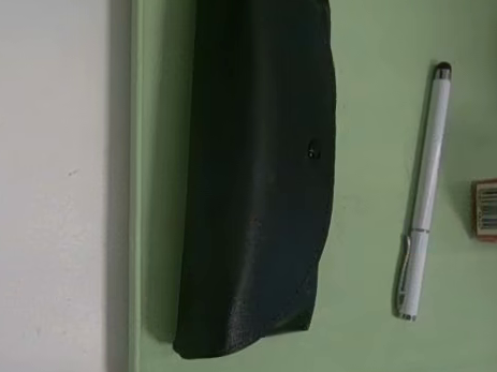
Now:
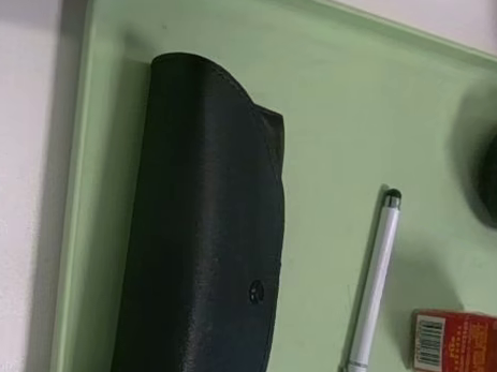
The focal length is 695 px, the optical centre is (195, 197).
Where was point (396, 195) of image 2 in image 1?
[447, 67]
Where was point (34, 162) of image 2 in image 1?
[99, 48]
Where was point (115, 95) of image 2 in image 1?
out of view
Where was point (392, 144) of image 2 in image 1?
[438, 19]
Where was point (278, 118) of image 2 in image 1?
out of view
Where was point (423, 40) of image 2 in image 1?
out of view
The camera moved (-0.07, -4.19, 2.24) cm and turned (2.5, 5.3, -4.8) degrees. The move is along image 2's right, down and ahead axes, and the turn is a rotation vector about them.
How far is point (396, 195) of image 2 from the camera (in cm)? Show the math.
In image 1: (447, 67)
Lens distortion: small
Without the rotation = (447, 67) rotated by (-2.5, -5.3, 4.8) degrees = (383, 120)
Shift in y = 120 - 195 = -75 px
Pixels from centre = 120 - 197 = -77 px
Depth = (focal length × move down - pixels from centre × move ahead) / shift = (695 × (-4.19) - (-77) × 2.24) / (-75) = (-2912.05 - (-172.48)) / (-75) = -2739.57 / (-75) = 36.5 cm
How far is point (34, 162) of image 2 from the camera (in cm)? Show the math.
In image 1: (99, 48)
Lens distortion: small
Without the rotation = (99, 48) rotated by (-2.5, -5.3, 4.8) degrees = (45, 67)
Shift in y = 67 - 162 = -95 px
Pixels from centre = 67 - 197 = -130 px
Depth = (focal length × move down - pixels from centre × move ahead) / shift = (695 × (-4.19) - (-130) × 2.24) / (-95) = (-2912.05 - (-291.2)) / (-95) = -2620.85 / (-95) = 27.6 cm
